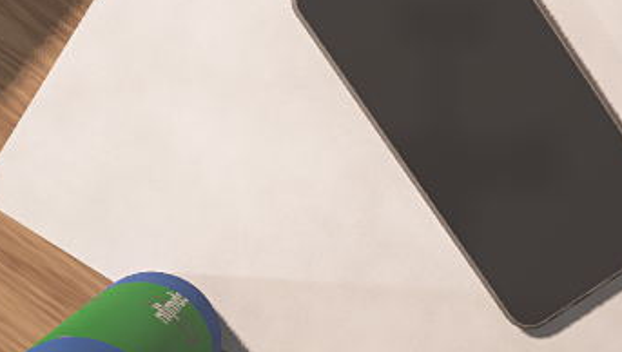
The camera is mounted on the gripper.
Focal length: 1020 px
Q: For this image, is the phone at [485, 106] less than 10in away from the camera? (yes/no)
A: no
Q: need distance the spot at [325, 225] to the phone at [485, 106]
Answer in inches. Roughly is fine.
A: 3in
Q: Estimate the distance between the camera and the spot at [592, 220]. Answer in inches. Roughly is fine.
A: 13in
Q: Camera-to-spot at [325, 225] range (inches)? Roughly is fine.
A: 14in
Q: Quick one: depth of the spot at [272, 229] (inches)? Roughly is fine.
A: 14in
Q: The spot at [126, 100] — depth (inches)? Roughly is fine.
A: 14in
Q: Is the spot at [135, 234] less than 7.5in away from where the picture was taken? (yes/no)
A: no
